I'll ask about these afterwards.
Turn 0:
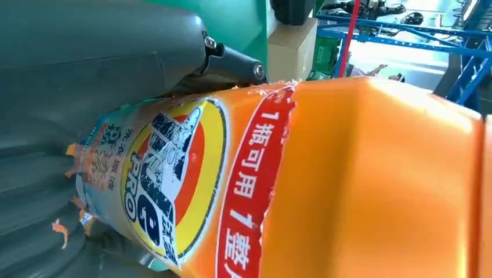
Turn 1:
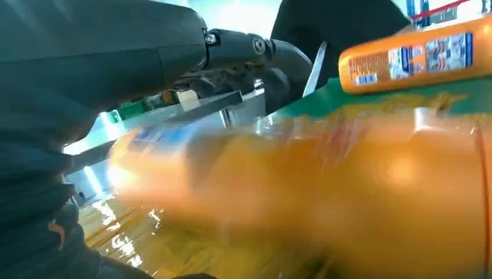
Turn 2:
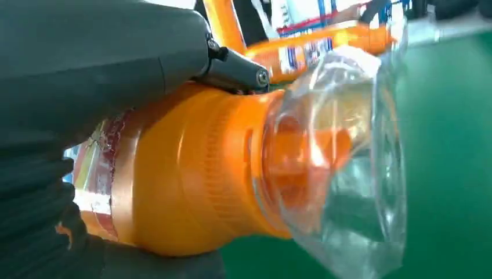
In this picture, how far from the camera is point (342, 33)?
Point (342, 33) appears at a camera distance of 1.5 feet.

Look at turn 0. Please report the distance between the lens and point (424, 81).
Along the camera's viewing axis, point (424, 81) is 15.4 feet out.

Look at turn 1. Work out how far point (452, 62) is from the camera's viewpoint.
The distance between the camera and point (452, 62) comes out to 1.2 feet.

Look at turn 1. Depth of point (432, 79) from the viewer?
The depth of point (432, 79) is 1.3 feet.

